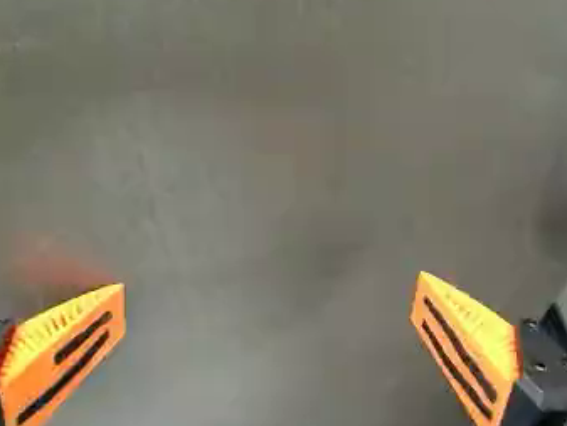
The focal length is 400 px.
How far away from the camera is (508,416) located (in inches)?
4.92

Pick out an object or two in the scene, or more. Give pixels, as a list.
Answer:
- door [207, 74]

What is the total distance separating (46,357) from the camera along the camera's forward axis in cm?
12.9

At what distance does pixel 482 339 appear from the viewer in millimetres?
142

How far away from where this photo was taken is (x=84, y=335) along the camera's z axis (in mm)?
158

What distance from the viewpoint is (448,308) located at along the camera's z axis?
0.526 ft

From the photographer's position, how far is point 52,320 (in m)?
0.140
